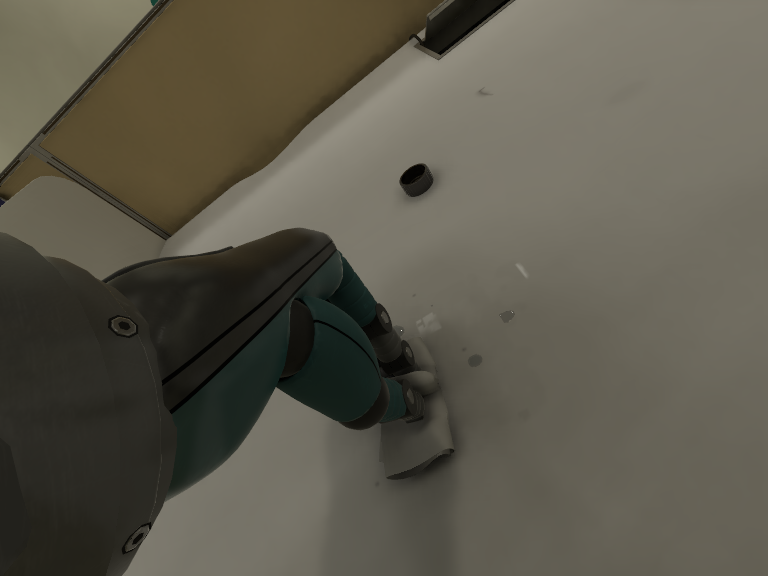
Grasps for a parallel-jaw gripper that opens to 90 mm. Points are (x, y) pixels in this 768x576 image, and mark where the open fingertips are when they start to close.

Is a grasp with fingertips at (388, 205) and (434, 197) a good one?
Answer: No

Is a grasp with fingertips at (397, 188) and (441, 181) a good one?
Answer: Yes

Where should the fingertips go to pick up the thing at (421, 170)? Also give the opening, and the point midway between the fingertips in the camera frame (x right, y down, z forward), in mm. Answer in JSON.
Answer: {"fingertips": [[395, 199], [443, 167]], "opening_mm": 50, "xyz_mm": [31, -92, 292]}

